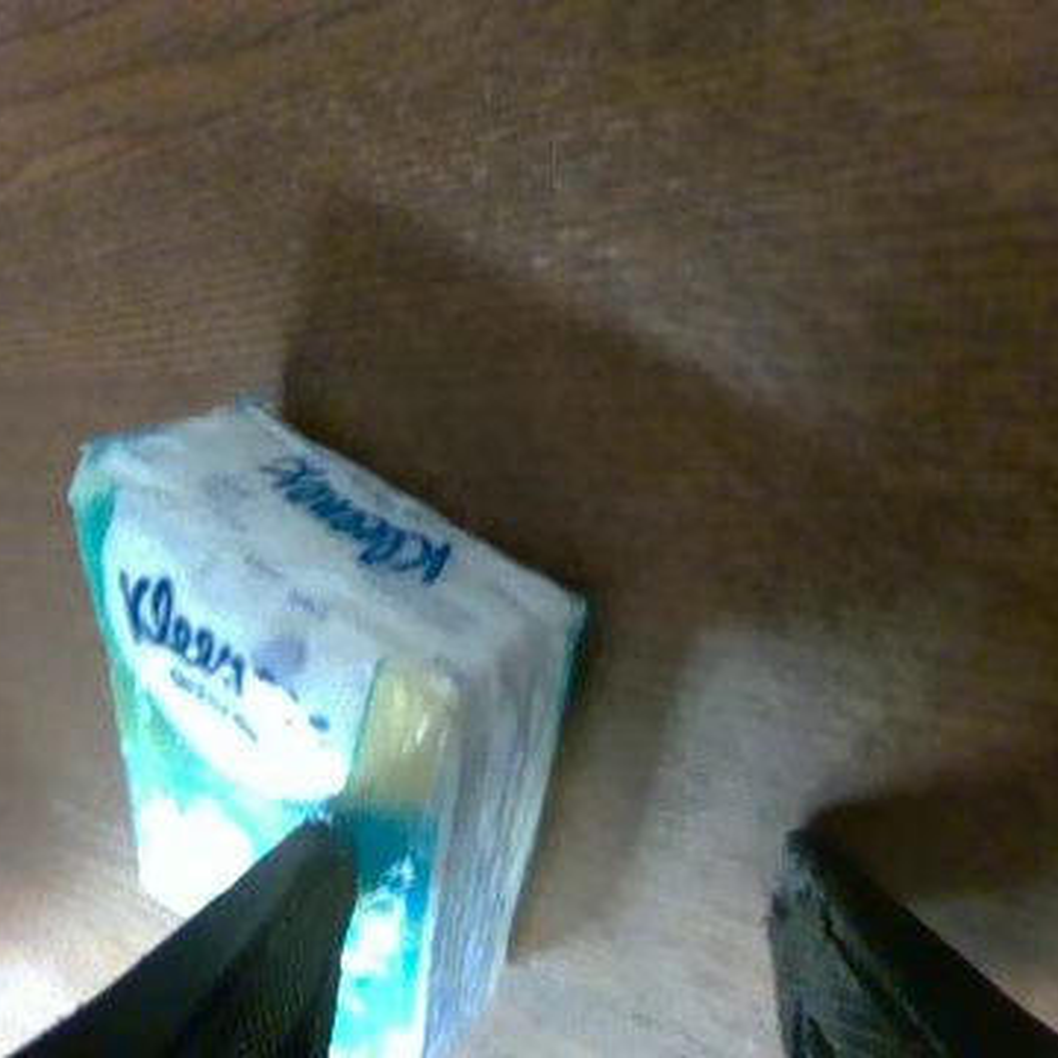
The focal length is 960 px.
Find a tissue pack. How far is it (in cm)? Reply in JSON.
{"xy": [339, 648], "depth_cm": 8.6}
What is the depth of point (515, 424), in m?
0.10
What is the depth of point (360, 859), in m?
0.10
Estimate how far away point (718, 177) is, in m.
0.07
